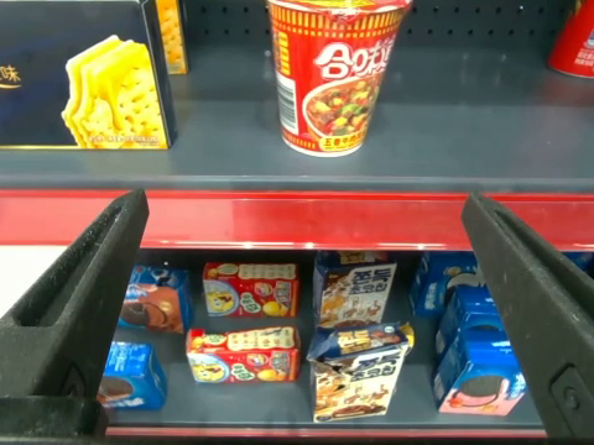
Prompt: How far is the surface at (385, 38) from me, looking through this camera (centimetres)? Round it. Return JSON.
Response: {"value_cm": 25}

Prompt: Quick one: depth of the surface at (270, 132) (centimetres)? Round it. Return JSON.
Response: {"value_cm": 33}

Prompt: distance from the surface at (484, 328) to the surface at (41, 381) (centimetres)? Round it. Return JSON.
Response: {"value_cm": 59}

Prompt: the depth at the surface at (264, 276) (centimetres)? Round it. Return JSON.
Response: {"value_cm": 65}

